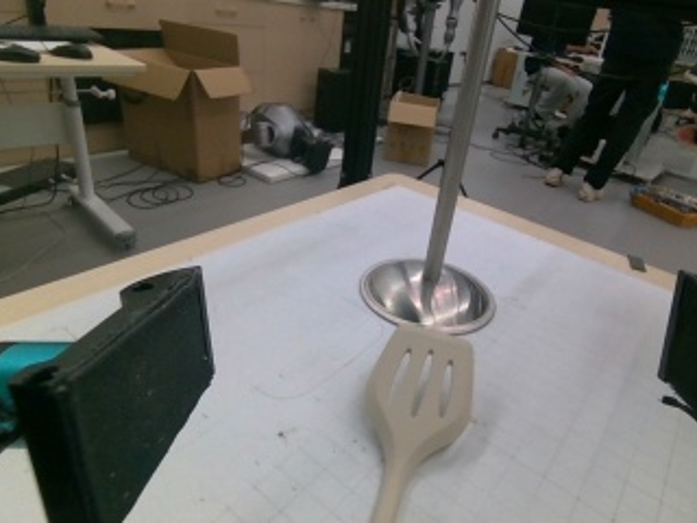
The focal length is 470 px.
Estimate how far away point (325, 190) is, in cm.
242.8
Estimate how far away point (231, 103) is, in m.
2.284
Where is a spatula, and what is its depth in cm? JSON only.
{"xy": [421, 382], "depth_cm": 37.3}
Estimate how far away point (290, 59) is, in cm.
318.2
